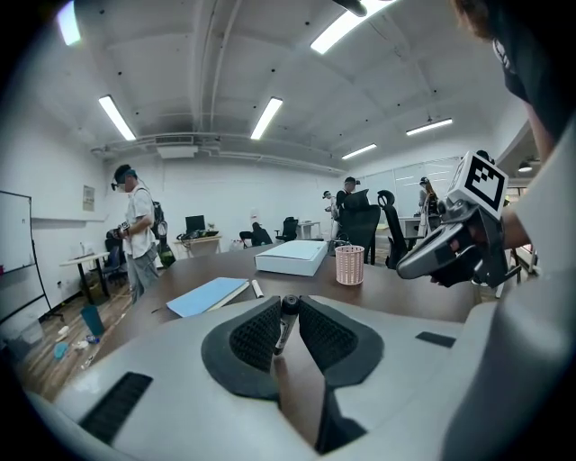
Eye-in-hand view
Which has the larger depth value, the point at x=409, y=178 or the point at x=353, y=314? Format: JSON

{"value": "point at x=409, y=178"}

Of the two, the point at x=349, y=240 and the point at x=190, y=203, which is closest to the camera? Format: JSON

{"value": "point at x=349, y=240"}

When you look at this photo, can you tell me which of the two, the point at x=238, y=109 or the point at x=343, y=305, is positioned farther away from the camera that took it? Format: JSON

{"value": "point at x=238, y=109"}

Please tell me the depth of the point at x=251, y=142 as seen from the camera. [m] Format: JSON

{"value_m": 3.49}

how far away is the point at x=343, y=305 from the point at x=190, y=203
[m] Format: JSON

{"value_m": 4.05}

